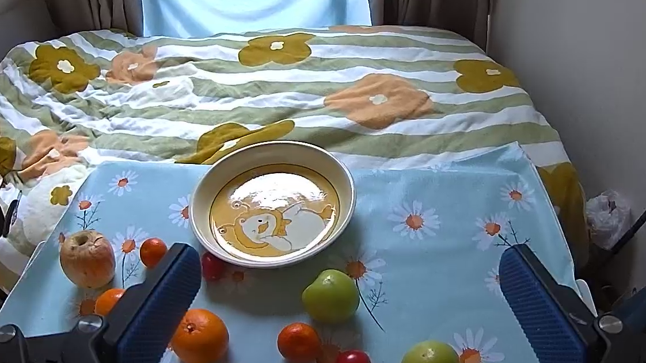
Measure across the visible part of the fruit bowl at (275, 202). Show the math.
Real size ≈ 19.9 cm
Edges: (190, 223), (353, 186)
Apparent size = √((353 - 190)² + (223 - 186)²) = 167 px
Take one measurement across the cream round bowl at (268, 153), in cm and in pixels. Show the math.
Real size ≈ 19.9 cm
Edges: (190, 222), (354, 186)
Apparent size = √((354 - 190)² + (222 - 186)²) = 168 px
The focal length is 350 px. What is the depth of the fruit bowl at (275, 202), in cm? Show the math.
Depth = focal length · real size / apparent size = 350 · 19.9 / 167 = 41.7 cm
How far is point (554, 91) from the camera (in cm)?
102.8
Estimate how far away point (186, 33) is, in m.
1.575
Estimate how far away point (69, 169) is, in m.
0.724
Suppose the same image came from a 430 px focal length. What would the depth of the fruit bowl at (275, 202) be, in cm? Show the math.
Depth = focal length · real size / apparent size = 430 · 19.9 / 167 = 51.2 cm
